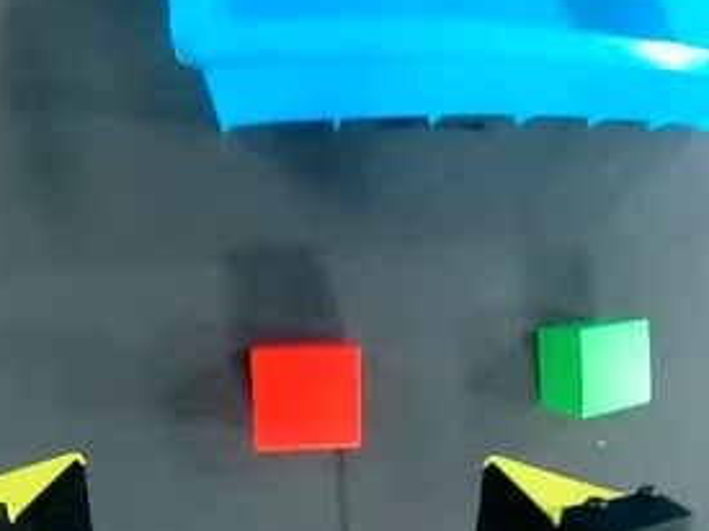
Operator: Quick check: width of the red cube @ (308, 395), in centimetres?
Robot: 3.1
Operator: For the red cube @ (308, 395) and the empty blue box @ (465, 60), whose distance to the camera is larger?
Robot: red cube
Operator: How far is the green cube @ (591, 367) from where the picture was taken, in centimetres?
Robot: 14.7
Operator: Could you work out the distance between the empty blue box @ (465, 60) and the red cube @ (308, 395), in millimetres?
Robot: 97
